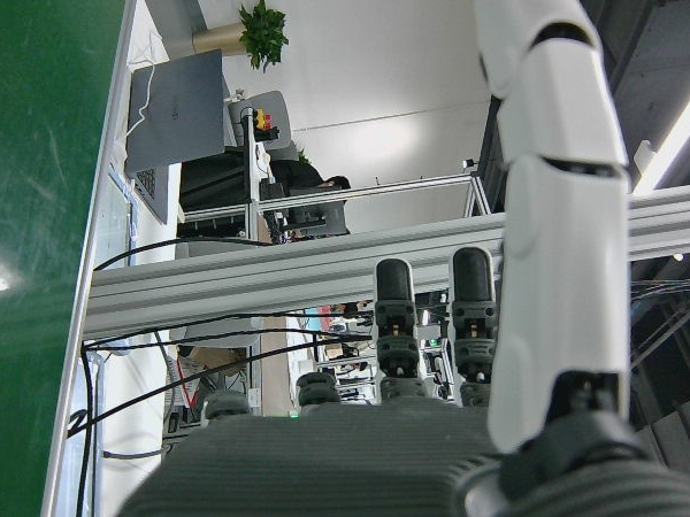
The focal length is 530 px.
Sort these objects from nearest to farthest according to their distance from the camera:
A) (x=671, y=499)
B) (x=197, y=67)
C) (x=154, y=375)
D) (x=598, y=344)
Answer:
(x=671, y=499) < (x=598, y=344) < (x=154, y=375) < (x=197, y=67)

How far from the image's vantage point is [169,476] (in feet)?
0.32

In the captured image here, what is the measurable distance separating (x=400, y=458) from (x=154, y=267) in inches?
17.96

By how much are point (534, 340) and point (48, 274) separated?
0.32 m

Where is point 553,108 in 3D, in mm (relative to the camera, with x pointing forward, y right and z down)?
(94, 37, -27)

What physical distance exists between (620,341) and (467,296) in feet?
0.63

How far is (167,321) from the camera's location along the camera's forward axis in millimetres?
512

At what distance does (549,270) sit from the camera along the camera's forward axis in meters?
0.09

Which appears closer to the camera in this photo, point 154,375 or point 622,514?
point 622,514

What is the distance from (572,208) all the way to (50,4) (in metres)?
0.42

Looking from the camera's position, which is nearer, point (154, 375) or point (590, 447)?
point (590, 447)

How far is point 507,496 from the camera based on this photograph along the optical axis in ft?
0.25

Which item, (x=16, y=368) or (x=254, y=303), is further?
(x=254, y=303)

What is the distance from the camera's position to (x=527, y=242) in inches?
3.65

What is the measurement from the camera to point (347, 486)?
0.11 m

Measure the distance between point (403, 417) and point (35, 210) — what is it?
0.929ft

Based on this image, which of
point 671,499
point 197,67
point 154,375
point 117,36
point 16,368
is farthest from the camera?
point 197,67

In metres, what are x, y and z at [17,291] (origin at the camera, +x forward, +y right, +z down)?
(0.295, -0.181, 0.018)

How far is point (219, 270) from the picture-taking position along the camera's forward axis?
1.712 feet

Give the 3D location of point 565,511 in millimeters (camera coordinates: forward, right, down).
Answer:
(66, 28, 32)

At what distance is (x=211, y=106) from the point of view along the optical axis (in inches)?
47.39

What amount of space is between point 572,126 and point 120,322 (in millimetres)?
492

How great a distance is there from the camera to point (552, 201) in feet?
0.30
